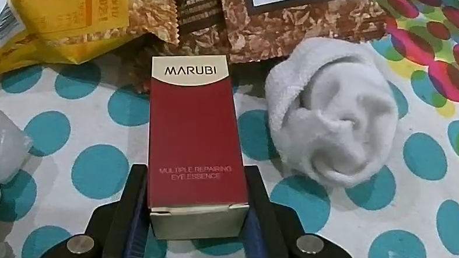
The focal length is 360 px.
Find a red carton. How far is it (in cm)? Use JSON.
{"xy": [197, 189], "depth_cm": 9.9}
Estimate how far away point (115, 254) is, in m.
0.08
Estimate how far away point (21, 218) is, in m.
0.12
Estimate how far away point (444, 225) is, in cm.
11.4
